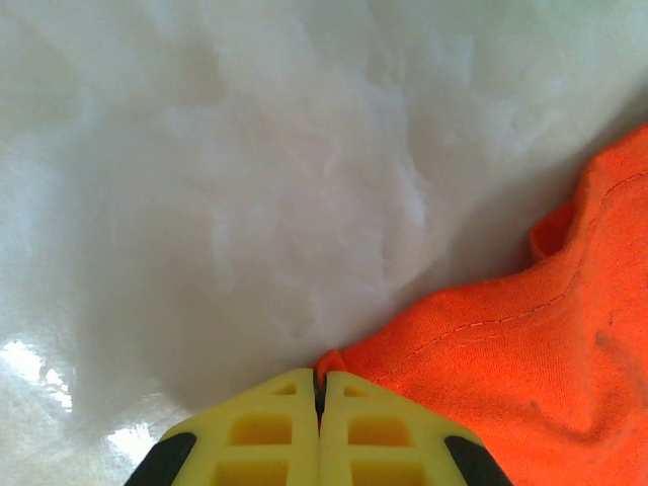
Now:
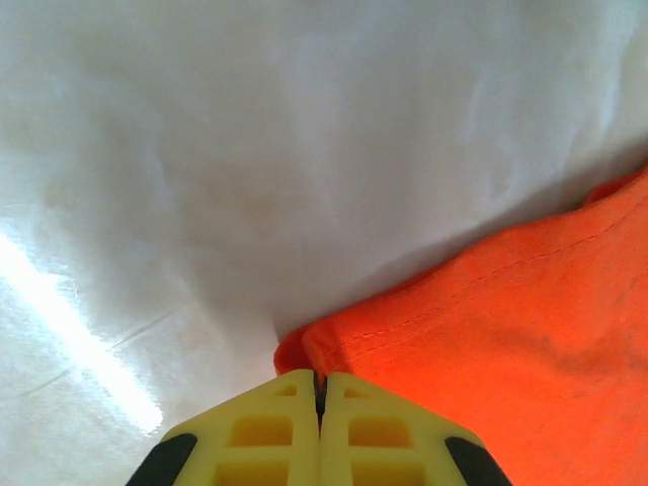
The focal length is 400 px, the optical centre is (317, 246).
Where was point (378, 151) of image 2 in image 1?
[111, 333]
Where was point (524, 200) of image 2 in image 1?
[347, 323]
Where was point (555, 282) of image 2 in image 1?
hidden
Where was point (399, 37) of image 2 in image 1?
[82, 214]
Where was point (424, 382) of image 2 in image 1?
out of view
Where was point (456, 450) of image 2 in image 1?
on the gripper
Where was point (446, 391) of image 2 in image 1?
out of view
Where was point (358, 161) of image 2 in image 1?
[90, 351]
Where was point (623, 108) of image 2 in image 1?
[438, 191]
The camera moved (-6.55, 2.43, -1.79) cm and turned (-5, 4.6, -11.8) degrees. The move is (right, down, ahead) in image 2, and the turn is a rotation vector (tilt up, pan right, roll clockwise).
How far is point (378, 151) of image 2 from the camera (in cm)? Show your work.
In image 1: (111, 333)
Lens distortion: small
Corrected for the turn = (111, 333) rotated by (5, -4.6, 11.8) degrees = (61, 252)
Disparity in x = 61 - 378 = -317 px
Pixels from centre = 61 - 317 = -256 px
Depth = (focal length * move right - pixels from centre * move ahead) / disparity = (400 * (-6.55) - (-256) * (-1.79)) / (-317) = (-2620 - 458.24) / (-317) = -3078.24 / (-317) = 9.7 cm
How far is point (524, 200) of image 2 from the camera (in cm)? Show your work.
In image 1: (347, 323)
Lens distortion: small
Corrected for the turn = (347, 323) rotated by (5, -4.6, 11.8) degrees = (302, 289)
Disparity in x = 302 - 524 = -222 px
Pixels from centre = 302 - 317 = -15 px
Depth = (focal length * move right - pixels from centre * move ahead) / disparity = (400 * (-6.55) - (-15) * (-1.79)) / (-222) = (-2620 - 26.85) / (-222) = -2646.85 / (-222) = 11.9 cm
